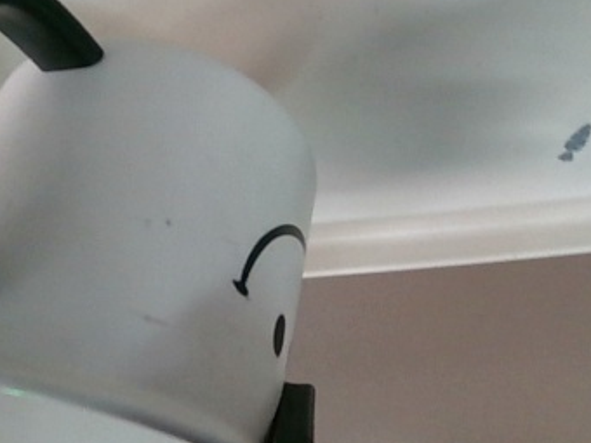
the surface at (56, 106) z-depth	13.1 centimetres.
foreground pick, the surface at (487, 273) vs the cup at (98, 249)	The cup at (98, 249).
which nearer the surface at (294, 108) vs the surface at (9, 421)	The surface at (9, 421).
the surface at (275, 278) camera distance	14.4 centimetres.
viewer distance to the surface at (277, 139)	15.6 centimetres.
